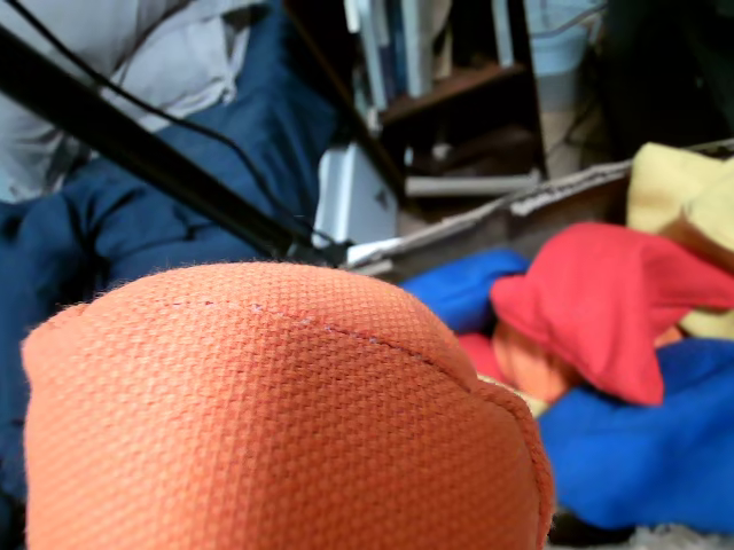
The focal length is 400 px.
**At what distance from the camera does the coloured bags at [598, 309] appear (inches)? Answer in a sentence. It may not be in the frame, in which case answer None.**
The picture puts the coloured bags at [598, 309] at a depth of 5.4 inches.

